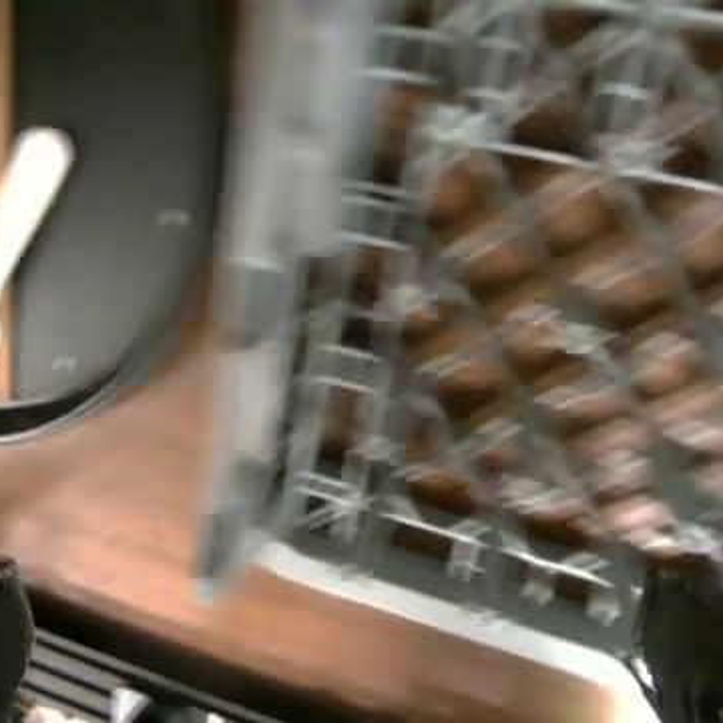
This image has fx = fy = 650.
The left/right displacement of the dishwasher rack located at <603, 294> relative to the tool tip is 11.3 centimeters to the right.
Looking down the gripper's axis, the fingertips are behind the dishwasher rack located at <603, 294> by 19.4 centimeters.
